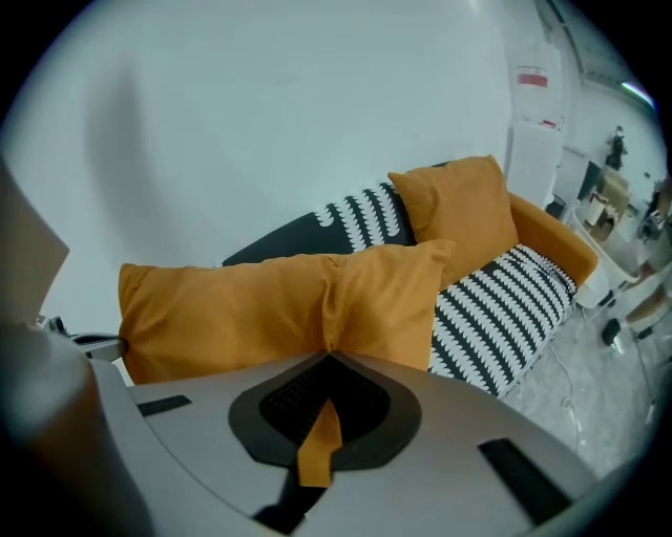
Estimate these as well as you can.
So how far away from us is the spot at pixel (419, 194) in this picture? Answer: About 340 millimeters.
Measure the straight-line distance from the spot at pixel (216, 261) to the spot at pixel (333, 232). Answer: About 407 millimeters.
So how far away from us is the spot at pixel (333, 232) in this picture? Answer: About 447 millimeters.
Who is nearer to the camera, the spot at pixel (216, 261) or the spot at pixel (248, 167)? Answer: The spot at pixel (248, 167).
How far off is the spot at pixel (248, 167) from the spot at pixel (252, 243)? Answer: About 213 millimeters.
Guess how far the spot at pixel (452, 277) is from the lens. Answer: About 393 millimeters.
